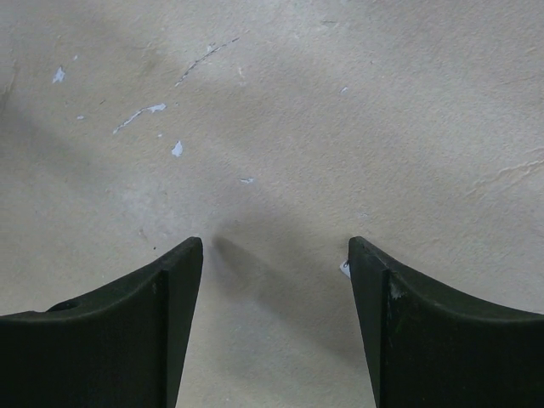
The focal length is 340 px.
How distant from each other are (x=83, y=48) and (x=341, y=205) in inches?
5.70

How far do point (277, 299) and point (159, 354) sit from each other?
0.074m

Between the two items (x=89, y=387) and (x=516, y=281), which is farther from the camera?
(x=516, y=281)

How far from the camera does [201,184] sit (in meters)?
0.160

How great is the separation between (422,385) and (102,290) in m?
0.083

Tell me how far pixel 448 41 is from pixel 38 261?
0.747 ft

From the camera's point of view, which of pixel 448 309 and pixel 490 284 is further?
pixel 490 284

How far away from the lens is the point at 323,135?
14.9 centimetres

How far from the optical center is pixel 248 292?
0.164 m

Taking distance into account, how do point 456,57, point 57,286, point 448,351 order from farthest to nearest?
point 57,286
point 456,57
point 448,351

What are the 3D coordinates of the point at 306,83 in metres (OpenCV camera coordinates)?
(0.013, -0.055, 0.147)

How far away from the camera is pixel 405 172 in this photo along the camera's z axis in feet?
0.477

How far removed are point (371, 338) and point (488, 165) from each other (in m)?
0.089

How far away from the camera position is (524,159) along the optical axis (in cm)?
13.8

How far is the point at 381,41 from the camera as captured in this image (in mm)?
140

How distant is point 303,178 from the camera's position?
0.152 m

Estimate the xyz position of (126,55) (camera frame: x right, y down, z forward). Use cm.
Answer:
(-7.2, -7.3, 15.7)

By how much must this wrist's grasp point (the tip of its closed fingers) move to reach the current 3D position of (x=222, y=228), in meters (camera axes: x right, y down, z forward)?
(-0.026, -0.006, 0.012)

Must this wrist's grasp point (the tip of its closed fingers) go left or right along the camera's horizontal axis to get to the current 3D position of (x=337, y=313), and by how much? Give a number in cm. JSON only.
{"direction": "right", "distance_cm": 3.0}

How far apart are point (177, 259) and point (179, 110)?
0.078m

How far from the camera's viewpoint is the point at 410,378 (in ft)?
0.266

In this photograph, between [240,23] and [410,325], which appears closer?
[410,325]

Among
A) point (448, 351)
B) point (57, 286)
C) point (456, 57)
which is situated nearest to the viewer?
point (448, 351)

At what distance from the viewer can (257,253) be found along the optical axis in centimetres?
16.0

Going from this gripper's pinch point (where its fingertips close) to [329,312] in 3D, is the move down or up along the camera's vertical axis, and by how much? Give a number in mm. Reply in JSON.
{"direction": "down", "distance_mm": 34}

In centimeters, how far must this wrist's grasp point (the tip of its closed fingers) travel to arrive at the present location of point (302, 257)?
1.7

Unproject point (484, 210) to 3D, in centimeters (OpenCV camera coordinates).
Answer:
(8.9, 0.1, 14.3)
